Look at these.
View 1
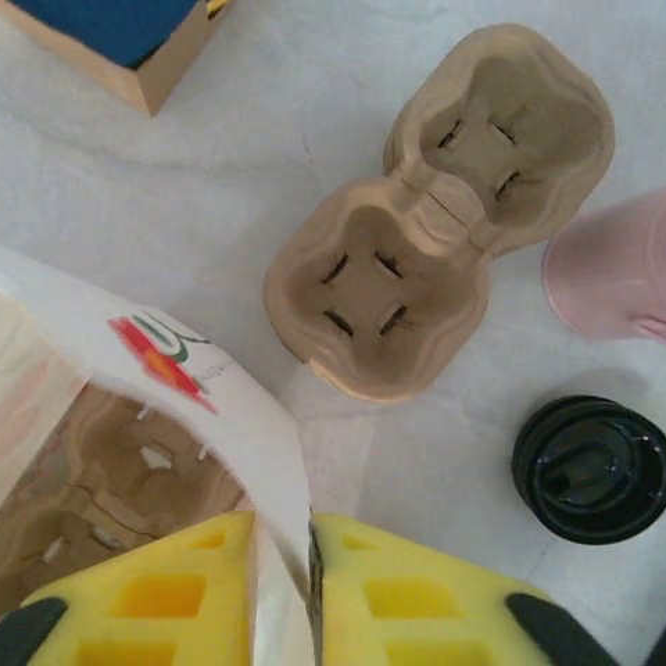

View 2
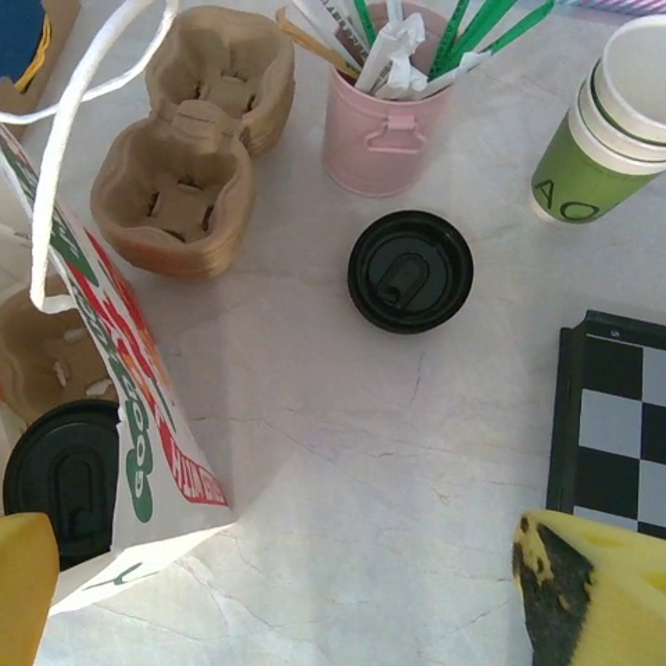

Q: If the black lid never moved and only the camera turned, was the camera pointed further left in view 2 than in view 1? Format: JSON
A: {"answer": "no"}
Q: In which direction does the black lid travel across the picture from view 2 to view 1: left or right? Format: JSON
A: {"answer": "right"}
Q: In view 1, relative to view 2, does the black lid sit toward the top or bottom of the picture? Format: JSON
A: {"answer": "bottom"}
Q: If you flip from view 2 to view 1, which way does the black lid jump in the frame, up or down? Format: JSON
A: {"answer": "down"}
